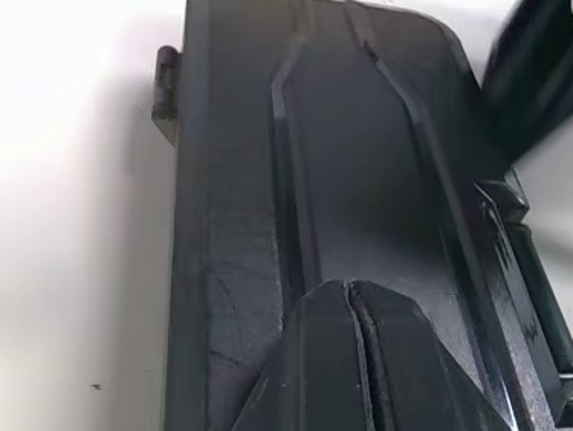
Please compare the lid at (321, 145) and the point at (534, 392) and say which is nearer to the camera.
a) the point at (534, 392)
b) the lid at (321, 145)

a

Relative to the camera, is the point at (572, 402) nearer than the point at (116, 211)?
a) Yes
b) No

a

Depth of the point at (78, 370) from the viewer?
a) 225 millimeters
b) 59 millimeters
c) 115 millimeters

c

Could you estimate how far the point at (110, 392) is from the camera?
a) 67 millimeters
b) 114 millimeters

b

Which is farther away in this picture, the point at (301, 127) or the point at (353, 14)?
a) the point at (301, 127)
b) the point at (353, 14)

b

